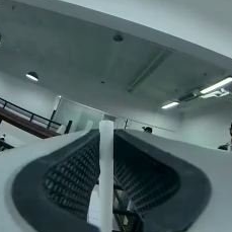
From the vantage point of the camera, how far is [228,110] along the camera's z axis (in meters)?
4.696

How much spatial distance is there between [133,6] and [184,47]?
70.2 cm

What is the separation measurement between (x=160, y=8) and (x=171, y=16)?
0.156 metres

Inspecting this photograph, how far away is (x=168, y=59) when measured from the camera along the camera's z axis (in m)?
3.894

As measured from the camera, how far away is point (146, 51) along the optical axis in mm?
3705

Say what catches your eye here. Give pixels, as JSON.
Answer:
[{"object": "white straw", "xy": [105, 177]}]

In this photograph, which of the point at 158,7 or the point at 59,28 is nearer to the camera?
the point at 158,7

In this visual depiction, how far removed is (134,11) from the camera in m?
1.287

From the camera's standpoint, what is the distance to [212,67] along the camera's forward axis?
3.775 meters

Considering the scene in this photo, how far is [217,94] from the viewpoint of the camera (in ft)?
12.847

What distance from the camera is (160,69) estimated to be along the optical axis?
447.5cm

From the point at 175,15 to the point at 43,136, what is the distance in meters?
1.742

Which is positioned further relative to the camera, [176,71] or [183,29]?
[176,71]

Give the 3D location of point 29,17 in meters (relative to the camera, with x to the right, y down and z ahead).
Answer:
(-2.399, -2.522, 3.189)

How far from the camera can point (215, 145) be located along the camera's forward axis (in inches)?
195.80

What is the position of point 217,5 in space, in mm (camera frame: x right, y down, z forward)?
(1486, -1387, 1556)

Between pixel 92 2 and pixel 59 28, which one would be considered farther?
pixel 59 28

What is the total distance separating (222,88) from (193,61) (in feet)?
3.447
